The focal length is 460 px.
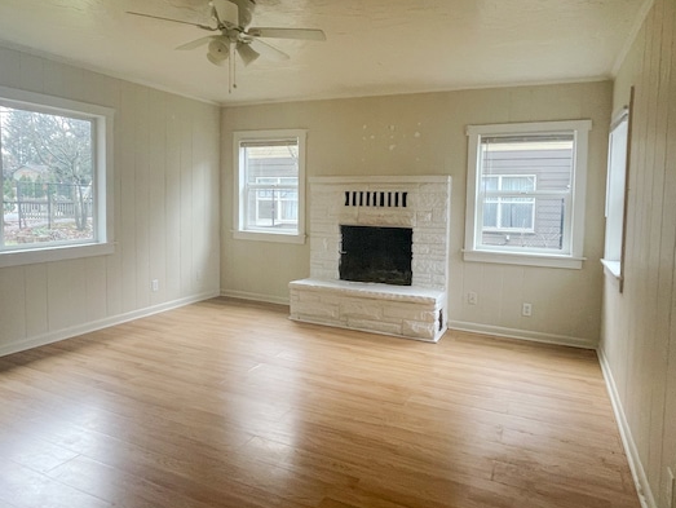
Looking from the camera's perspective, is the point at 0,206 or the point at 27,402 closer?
the point at 27,402

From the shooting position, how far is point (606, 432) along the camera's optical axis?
9.08 ft

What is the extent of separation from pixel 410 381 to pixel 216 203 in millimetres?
3670

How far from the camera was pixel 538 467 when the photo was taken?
239cm

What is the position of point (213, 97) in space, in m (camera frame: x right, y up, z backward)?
(-1.51, 1.90, -5.45)

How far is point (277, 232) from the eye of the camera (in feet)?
18.9

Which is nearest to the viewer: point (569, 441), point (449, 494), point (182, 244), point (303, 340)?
point (449, 494)

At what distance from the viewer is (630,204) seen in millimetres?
2836

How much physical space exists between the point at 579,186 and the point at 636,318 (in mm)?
2042

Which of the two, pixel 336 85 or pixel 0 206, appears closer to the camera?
pixel 0 206

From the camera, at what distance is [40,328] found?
399 cm

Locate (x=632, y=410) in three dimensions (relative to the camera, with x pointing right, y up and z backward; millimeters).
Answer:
(1604, -849, -2554)

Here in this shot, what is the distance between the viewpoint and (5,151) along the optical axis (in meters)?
3.63

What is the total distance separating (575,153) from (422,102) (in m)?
1.57

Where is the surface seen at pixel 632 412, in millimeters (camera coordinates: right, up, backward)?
(1599, -860, -2546)

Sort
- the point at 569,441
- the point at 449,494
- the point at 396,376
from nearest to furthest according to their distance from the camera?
the point at 449,494, the point at 569,441, the point at 396,376

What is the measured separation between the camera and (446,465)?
2381 mm

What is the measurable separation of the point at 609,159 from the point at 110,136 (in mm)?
4623

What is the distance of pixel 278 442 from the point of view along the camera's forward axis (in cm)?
256

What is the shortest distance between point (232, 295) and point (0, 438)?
3623 mm

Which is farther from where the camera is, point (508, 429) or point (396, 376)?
point (396, 376)

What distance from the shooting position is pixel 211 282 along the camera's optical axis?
6.01 meters

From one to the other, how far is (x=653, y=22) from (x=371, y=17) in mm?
1563
